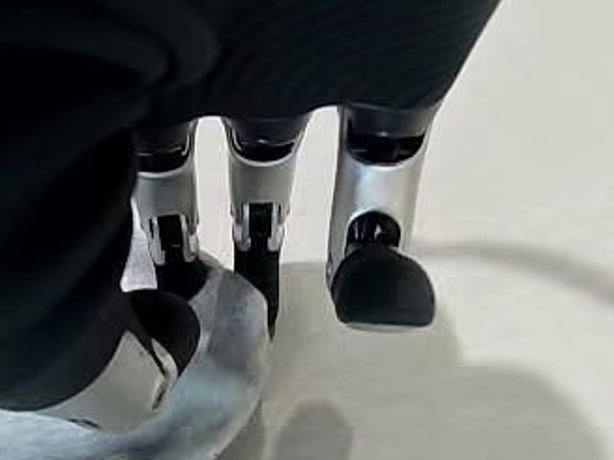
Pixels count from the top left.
what is the distance from camera to the point at 167,367 minus the distance to the point at 34,391
(Unit: cm) Roughly is fine. Answer: 3 cm.
How far off is the point at 171,234 from whoever took this picture? (Unit: cm) Roughly is fine. Answer: 14 cm.
What's the depth to the point at 27,296? (Unit: cm) Roughly is fine. Answer: 6 cm.
Tell me how far into the scene the point at 300,60 sits, measured from the camera. (Unit: cm) Roughly is fine. Answer: 9 cm.
